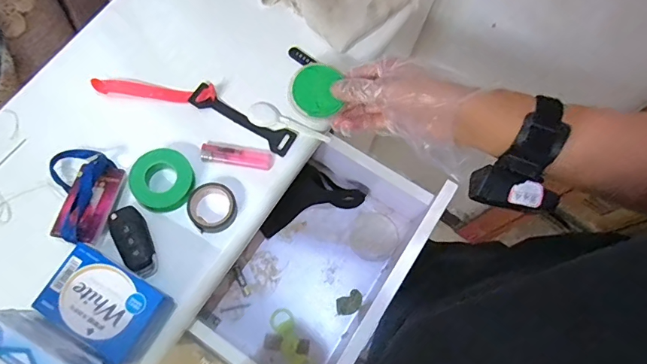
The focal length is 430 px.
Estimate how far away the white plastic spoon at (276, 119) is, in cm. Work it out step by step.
Edge pixels: (251, 117), (330, 137)
Actual size across the line of sight: about 9.5 cm
Size in pixels = sqrt((330 - 251)^2 + (137 - 117)^2) = 81 px
Distance = focal length * actual size / size in pixels = 430 * 9.5 / 81 = 50.4 cm
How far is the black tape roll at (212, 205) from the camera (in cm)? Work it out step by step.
Edge pixels: (186, 208), (237, 208)
Actual size across the line of sight: about 5.5 cm
Size in pixels = 237 - 186 = 51 px
Distance = focal length * actual size / size in pixels = 430 * 5.5 / 51 = 46.4 cm
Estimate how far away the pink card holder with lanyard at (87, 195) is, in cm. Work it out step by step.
Edge pixels: (88, 149), (88, 243)
Actual size across the line of sight: about 10.0 cm
Size in pixels = 243 - 149 = 94 px
Distance = focal length * actual size / size in pixels = 430 * 10.0 / 94 = 45.7 cm
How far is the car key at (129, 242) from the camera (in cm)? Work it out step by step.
Edge pixels: (118, 209), (150, 276)
Actual size across the line of sight: about 7.6 cm
Size in pixels = sqrt((150 - 118)^2 + (276 - 209)^2) = 74 px
Distance = focal length * actual size / size in pixels = 430 * 7.6 / 74 = 44.2 cm
